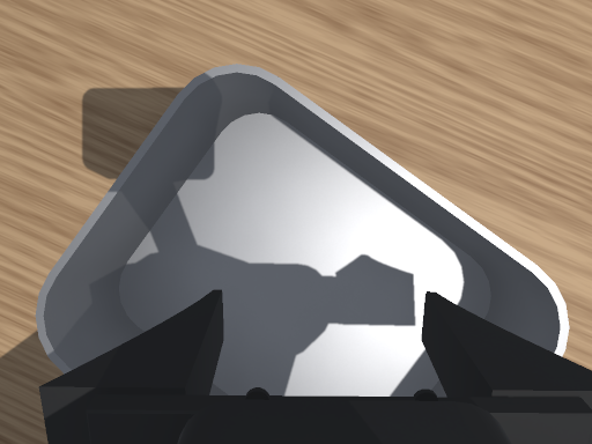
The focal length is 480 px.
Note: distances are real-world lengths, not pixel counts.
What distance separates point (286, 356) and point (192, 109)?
118mm

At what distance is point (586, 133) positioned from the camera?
21.7cm

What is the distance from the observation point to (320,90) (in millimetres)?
222

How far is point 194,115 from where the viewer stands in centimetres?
17.7

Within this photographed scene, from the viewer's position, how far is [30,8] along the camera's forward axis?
228 mm

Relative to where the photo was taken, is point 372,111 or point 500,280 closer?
point 500,280

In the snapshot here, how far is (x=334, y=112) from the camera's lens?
222 millimetres

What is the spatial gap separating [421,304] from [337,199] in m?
0.061

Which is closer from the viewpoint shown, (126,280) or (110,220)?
(110,220)

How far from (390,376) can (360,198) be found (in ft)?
0.269

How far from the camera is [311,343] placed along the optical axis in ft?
0.724

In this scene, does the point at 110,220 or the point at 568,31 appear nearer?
the point at 110,220

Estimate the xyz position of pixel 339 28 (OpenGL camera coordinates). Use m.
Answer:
(0.020, 0.089, -0.222)

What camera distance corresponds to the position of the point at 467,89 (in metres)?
0.219

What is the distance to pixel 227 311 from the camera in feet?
0.729

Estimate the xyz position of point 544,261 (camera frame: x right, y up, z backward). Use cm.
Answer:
(11.2, -1.8, -21.9)

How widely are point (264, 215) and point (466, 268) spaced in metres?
0.094
